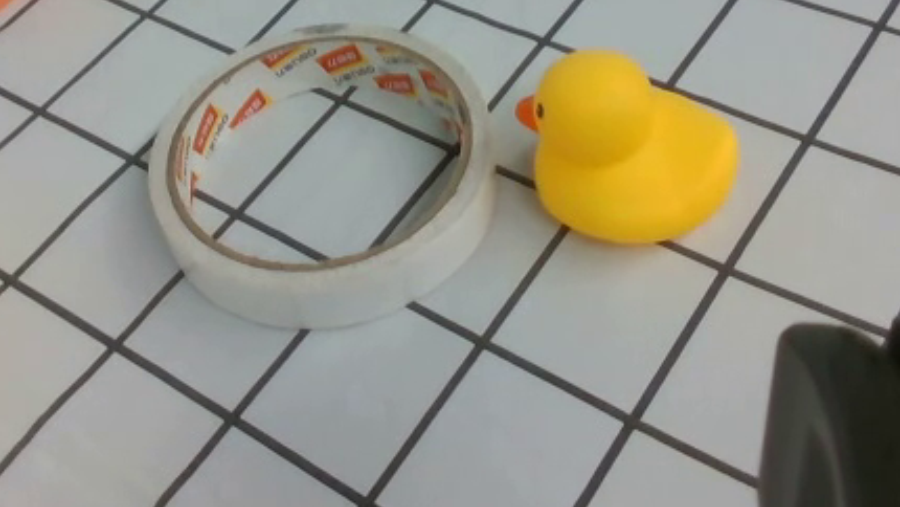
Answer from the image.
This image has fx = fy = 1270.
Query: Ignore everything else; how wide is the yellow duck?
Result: 52 millimetres
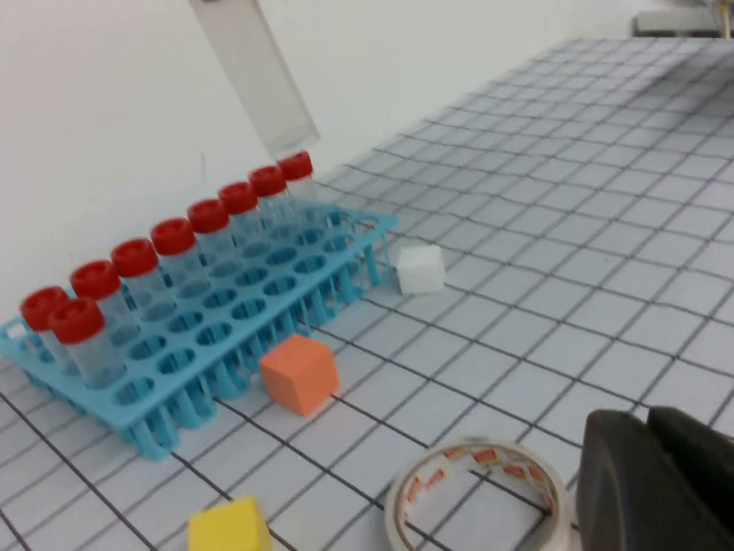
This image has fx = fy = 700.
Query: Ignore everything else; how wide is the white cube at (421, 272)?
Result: 37 millimetres
